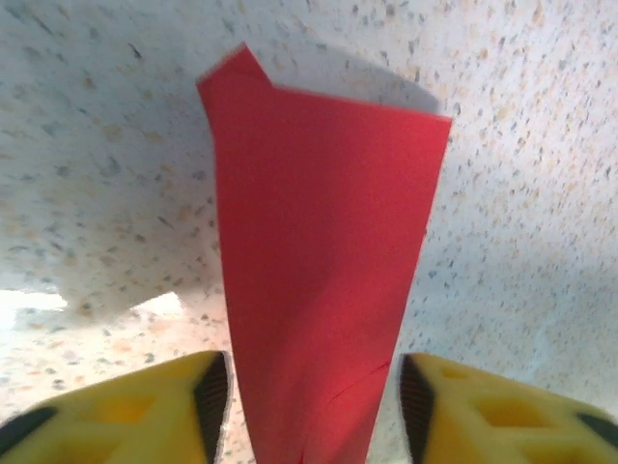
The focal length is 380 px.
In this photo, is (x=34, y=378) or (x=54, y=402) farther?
(x=34, y=378)

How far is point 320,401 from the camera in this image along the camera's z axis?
0.485 ft

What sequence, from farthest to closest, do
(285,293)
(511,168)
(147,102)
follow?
(511,168), (285,293), (147,102)

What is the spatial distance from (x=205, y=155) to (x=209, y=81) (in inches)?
0.73

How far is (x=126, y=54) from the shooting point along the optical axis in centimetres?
8.5

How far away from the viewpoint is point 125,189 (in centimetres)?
9.5

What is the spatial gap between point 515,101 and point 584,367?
0.717 ft

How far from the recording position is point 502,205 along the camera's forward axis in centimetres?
15.9

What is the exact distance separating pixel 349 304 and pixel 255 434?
63 mm

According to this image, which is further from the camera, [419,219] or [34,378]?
[419,219]

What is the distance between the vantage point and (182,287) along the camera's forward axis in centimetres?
11.1

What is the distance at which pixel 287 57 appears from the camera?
0.100 metres

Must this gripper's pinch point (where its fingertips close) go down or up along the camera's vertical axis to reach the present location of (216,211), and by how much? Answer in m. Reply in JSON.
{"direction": "up", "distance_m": 0.040}

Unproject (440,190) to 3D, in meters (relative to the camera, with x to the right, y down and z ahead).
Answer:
(0.049, -0.015, 0.141)

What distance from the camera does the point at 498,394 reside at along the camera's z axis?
2.68 inches

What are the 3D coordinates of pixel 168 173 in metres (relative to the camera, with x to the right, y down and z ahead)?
(-0.037, -0.015, 0.098)

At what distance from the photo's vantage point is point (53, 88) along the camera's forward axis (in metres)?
0.081

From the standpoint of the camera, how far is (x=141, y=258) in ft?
0.337

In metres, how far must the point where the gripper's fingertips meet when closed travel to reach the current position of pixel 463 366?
0.035

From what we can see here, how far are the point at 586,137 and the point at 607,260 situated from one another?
9.2cm

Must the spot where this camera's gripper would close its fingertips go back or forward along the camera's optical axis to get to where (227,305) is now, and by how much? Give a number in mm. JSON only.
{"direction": "forward", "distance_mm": 25}

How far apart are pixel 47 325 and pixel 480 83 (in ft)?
0.504

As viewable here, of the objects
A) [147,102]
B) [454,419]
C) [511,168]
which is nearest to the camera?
[454,419]

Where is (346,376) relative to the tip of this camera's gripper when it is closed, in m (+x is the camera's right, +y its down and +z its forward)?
(0.014, 0.024, 0.057)

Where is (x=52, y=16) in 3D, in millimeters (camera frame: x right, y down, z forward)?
(-53, -44, 77)

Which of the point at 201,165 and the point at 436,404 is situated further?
the point at 201,165

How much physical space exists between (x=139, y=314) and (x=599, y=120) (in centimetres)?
20.2
